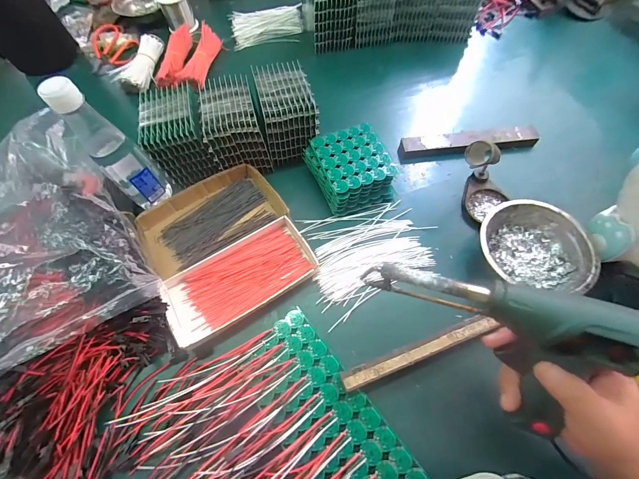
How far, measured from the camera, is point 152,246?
1.356ft

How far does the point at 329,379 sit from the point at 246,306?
0.13 meters

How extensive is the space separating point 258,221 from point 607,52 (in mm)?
660

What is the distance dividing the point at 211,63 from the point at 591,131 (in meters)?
0.68

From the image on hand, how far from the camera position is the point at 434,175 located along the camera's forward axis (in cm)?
45.5

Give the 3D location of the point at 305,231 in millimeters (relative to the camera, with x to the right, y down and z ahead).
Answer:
(-20, -11, 415)

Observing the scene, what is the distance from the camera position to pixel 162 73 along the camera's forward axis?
1.809ft

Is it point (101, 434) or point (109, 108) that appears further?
point (109, 108)

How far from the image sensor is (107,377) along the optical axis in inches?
13.31

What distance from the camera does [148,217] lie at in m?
0.42

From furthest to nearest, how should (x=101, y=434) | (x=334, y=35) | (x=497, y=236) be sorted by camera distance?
(x=334, y=35)
(x=497, y=236)
(x=101, y=434)

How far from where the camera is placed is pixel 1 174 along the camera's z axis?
0.43m

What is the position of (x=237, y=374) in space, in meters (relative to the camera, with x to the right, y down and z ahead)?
(-0.091, 0.151, 0.332)

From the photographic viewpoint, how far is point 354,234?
410 mm

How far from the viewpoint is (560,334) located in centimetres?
19.6

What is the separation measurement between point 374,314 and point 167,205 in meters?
0.33

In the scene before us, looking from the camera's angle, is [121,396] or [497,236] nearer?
[121,396]

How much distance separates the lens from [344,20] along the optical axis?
555 millimetres

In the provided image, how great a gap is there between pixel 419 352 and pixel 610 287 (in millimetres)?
251

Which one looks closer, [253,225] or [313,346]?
[313,346]

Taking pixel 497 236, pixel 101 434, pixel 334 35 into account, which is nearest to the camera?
pixel 101 434

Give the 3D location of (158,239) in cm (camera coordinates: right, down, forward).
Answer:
(-22.6, 0.0, 41.7)

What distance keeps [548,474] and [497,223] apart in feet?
0.88
